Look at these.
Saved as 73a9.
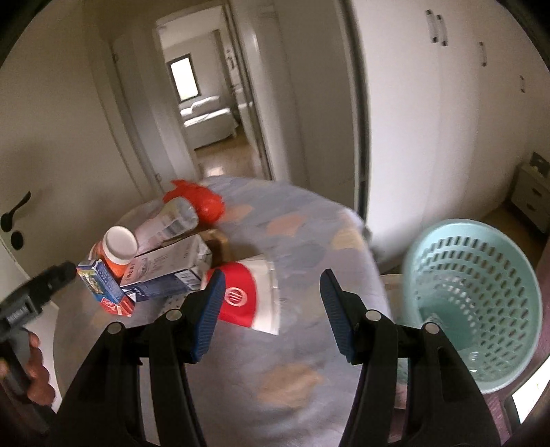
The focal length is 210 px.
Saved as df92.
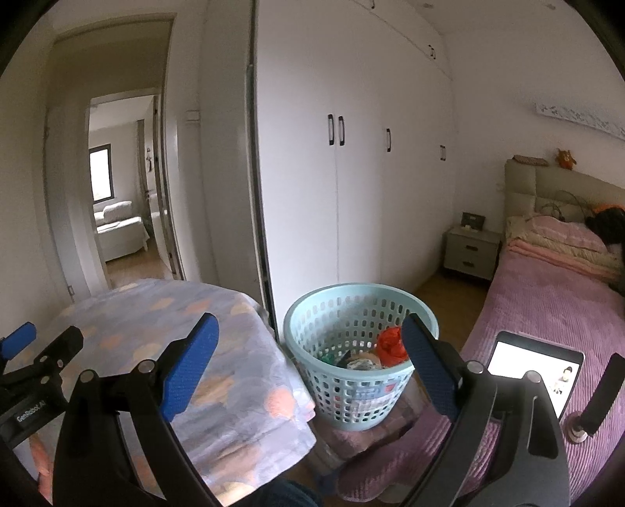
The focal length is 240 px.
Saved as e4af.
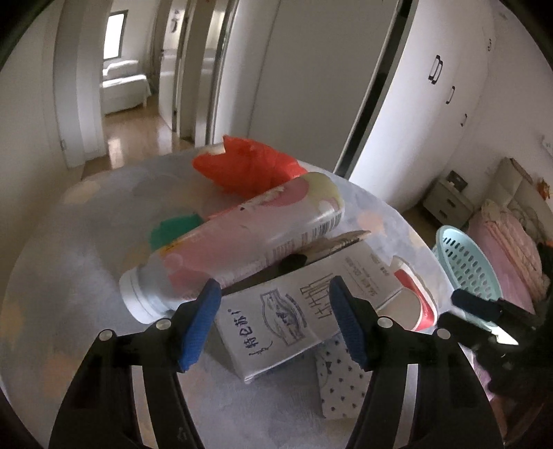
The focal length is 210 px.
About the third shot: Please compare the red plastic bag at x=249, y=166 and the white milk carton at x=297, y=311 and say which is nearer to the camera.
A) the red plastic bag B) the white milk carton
B)
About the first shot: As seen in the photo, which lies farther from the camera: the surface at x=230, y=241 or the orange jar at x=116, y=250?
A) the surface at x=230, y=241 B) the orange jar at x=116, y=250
A)
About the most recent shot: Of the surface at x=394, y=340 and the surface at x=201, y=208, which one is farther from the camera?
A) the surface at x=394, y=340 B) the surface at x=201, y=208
B)
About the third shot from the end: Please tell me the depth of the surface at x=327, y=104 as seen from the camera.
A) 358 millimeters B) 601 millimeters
B)
